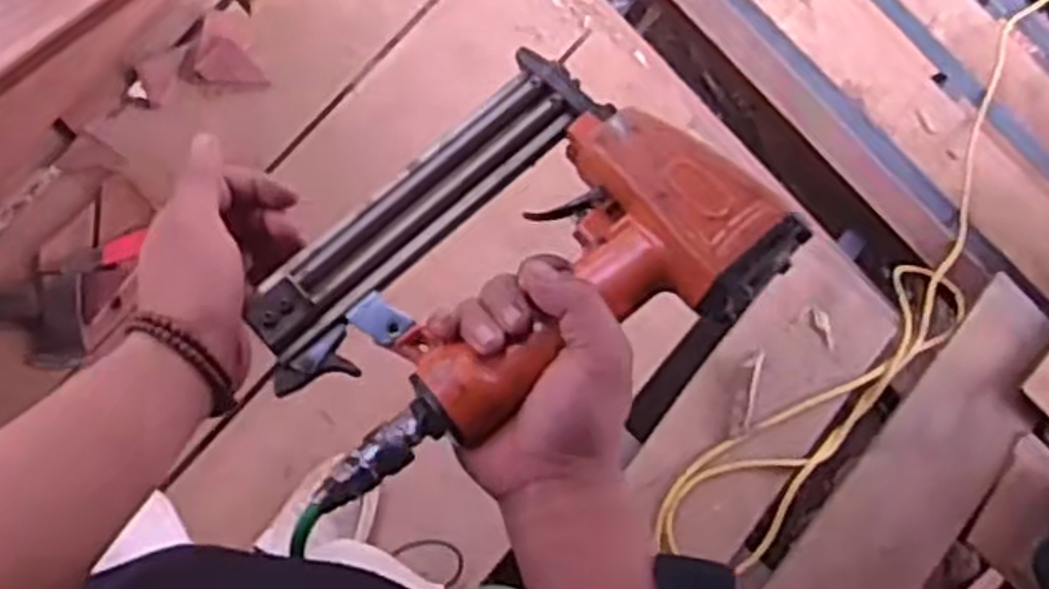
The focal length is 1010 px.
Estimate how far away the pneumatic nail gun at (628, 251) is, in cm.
48.9
